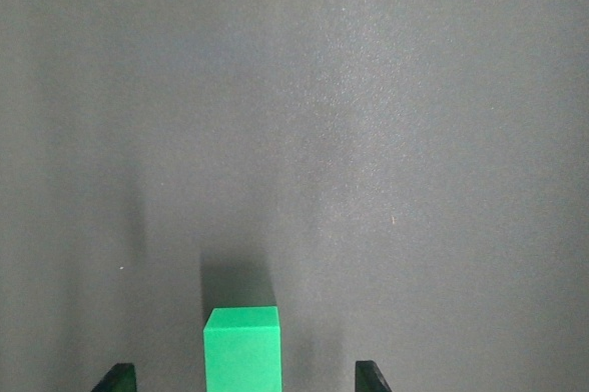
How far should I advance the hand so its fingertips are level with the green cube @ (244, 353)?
11 millimeters along the approach axis.
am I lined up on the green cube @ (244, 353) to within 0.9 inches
yes
